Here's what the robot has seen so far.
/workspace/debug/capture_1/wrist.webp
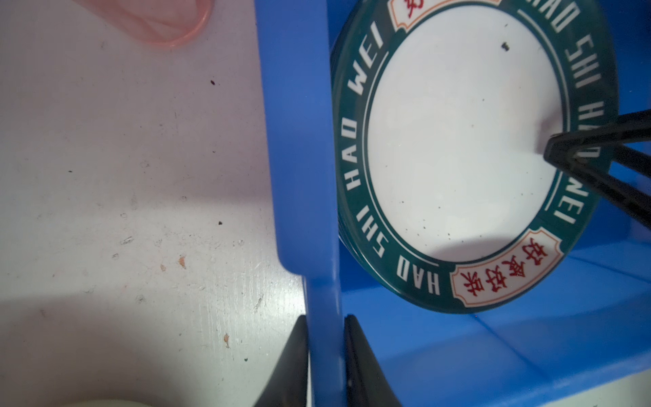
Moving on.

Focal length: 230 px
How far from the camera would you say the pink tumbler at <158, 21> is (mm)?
133
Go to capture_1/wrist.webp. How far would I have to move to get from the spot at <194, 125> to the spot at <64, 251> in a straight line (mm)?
107
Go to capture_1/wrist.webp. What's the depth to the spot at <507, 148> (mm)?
154
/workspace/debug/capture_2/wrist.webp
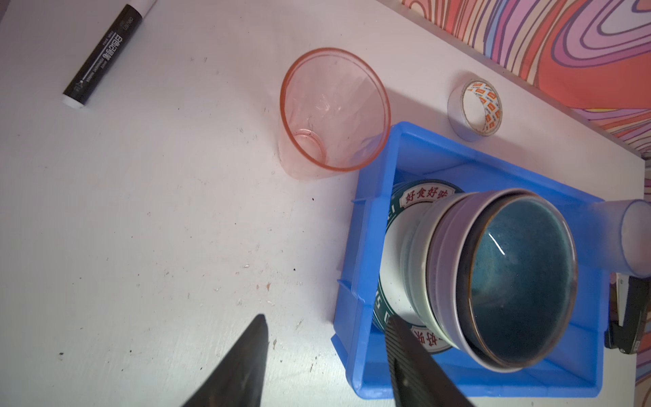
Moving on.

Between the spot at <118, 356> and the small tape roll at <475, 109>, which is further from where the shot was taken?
small tape roll at <475, 109>
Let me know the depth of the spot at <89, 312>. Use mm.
223
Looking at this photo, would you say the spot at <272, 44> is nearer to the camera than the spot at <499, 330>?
No.
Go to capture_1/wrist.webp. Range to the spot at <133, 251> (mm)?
148
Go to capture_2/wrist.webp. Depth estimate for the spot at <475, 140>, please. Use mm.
378
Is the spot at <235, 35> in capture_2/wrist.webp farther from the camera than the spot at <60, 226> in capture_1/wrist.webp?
Yes.
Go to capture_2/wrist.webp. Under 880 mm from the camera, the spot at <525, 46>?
Yes.
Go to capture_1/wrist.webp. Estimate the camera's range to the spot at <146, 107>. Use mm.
139
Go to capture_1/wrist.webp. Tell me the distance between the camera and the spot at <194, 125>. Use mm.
145
